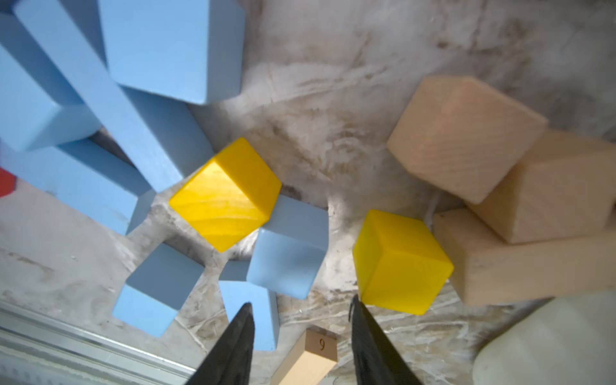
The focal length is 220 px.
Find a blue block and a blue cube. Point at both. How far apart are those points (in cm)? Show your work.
Blue block: at (240, 292), depth: about 12.4 cm
Blue cube: at (159, 285), depth: about 11.5 cm
Difference across the image: about 4.1 cm
Depth difference = 12.4 - 11.5 = 0.9 cm
Distance = sqrt(difference across the image^2 + depth difference^2) = sqrt(4.1^2 + 0.9^2) = 4.2 cm
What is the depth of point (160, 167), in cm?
7.9
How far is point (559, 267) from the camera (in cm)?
8.1
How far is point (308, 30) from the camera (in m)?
0.081
